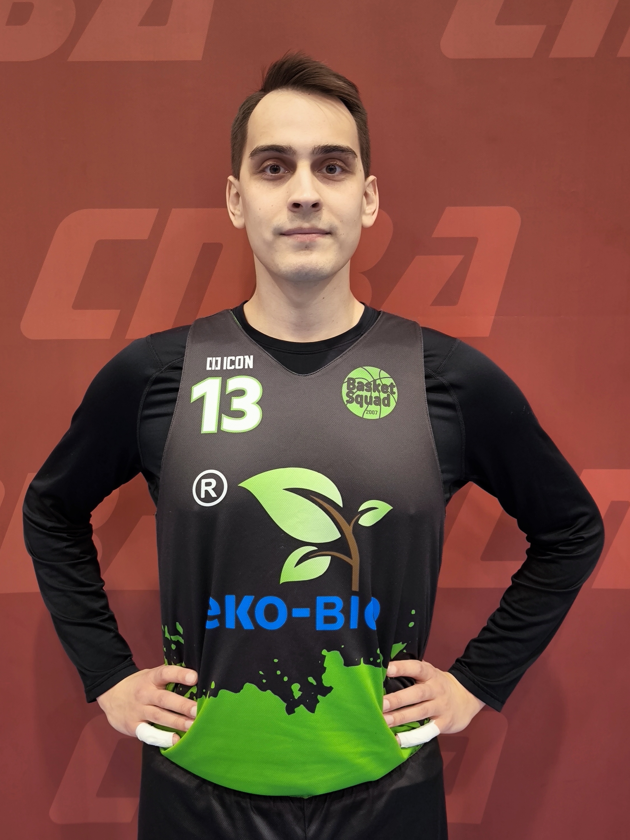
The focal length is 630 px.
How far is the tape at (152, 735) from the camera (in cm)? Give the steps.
Edges: (135, 729), (173, 743)
Real size ≈ 5.7 cm
Apparent size = √((173 - 135)² + (743 - 729)²) = 40 px
Depth = focal length · real size / apparent size = 630 · 5.7 / 40 = 89.8 cm
